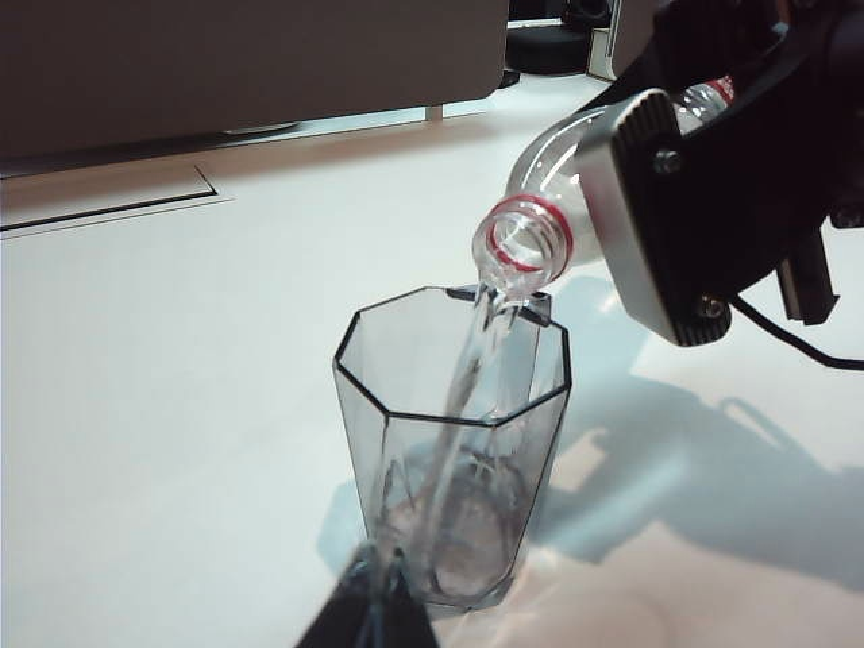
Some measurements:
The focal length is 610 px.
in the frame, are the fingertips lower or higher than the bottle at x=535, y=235 lower
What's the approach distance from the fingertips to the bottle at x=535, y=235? 137mm
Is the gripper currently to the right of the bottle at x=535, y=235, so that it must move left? nope
